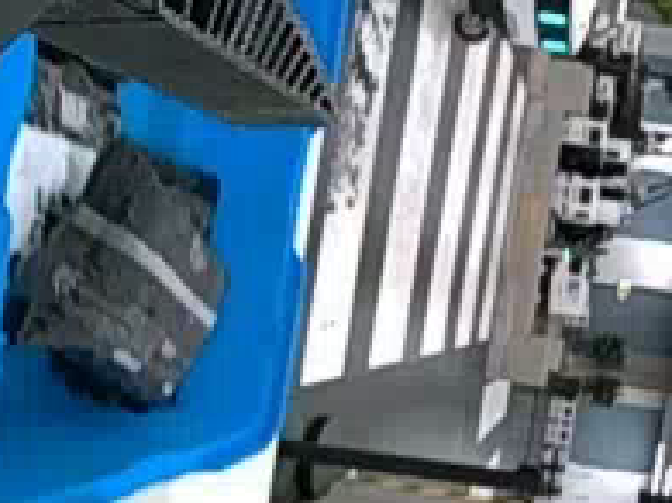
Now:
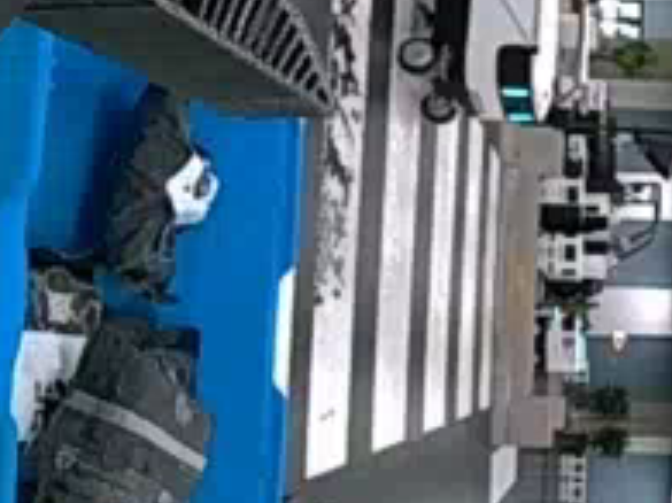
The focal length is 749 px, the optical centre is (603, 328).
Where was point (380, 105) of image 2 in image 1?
[413, 14]
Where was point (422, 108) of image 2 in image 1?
[454, 24]
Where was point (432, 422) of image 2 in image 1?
[431, 346]
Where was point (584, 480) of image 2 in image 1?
[571, 424]
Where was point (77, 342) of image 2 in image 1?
[89, 156]
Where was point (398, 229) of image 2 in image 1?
[417, 146]
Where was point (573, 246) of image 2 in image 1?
[589, 189]
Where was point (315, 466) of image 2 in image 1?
[312, 374]
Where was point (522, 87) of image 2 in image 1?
[559, 14]
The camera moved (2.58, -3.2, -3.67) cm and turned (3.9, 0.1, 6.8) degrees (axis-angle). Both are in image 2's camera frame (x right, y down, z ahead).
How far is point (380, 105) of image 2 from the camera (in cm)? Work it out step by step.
In image 1: (413, 14)
Lens distortion: small
With the camera's turn undone = (413, 14) rotated by (-3.9, -0.1, -6.8) degrees = (384, 96)
Shift in y = 96 − 105 = -9 px, too small to triangulate
Estimated depth ≈ 331.1 cm
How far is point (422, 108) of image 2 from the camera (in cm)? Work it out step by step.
In image 1: (454, 24)
Lens distortion: small
With the camera's turn undone = (454, 24) rotated by (-3.9, -0.1, -6.8) degrees = (425, 101)
Shift in y = 101 − 108 = -7 px, too small to triangulate
Estimated depth ≈ 401.0 cm
